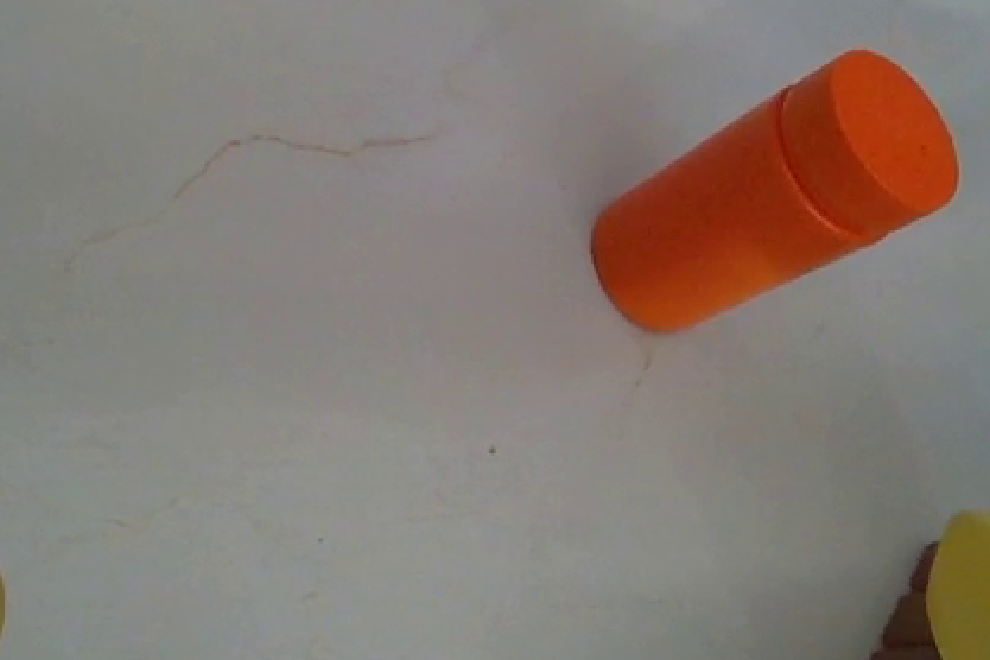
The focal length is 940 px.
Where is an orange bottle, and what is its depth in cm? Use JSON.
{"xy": [843, 157], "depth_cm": 24.6}
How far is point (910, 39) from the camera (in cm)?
51.1
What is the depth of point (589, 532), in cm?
28.5
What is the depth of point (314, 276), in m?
0.27
